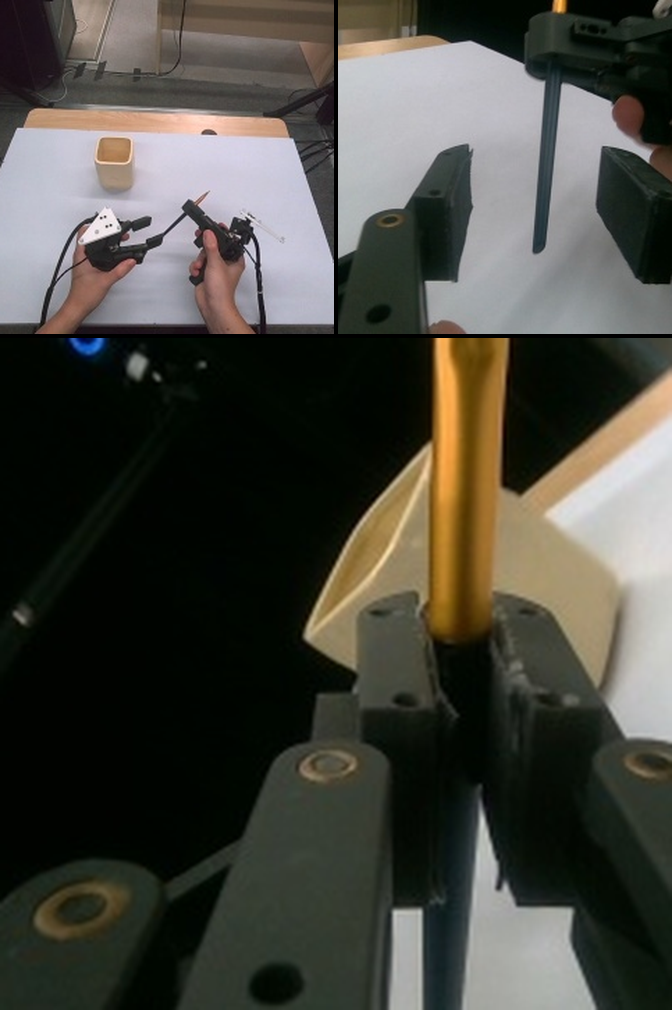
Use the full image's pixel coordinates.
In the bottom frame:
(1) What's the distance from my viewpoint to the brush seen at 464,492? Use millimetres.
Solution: 101
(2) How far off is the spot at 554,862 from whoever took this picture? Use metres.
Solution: 0.085
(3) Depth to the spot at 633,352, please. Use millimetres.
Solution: 1449
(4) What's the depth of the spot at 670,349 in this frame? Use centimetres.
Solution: 155.1
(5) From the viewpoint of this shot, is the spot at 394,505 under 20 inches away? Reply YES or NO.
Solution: YES
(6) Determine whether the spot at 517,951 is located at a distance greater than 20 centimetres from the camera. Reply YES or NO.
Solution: YES
